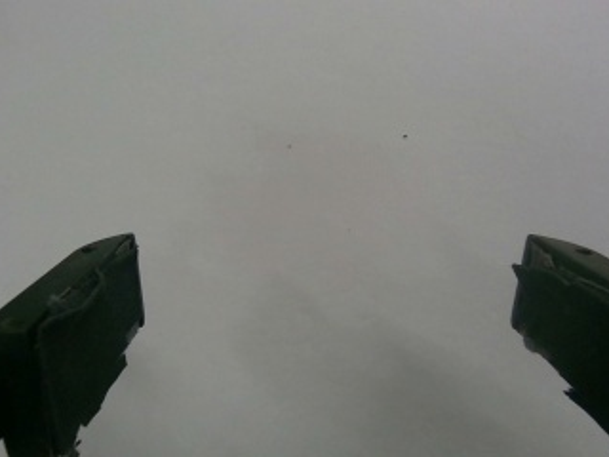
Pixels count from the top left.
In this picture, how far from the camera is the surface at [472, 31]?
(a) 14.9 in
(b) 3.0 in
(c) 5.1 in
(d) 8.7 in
(d)
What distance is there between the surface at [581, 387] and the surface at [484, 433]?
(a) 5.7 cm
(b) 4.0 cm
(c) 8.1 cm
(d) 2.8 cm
(a)
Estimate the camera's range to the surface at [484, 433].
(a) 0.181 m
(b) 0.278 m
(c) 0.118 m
(c)
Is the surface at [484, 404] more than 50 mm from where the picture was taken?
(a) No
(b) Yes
(b)
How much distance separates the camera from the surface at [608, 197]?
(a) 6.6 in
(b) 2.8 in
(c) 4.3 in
(a)
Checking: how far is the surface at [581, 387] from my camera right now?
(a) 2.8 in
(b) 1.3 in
(a)
